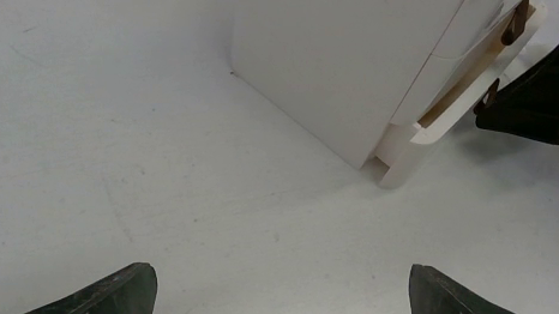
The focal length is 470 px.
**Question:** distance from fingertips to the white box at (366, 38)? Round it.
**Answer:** 24 centimetres

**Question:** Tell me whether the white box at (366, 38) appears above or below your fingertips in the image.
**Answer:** above

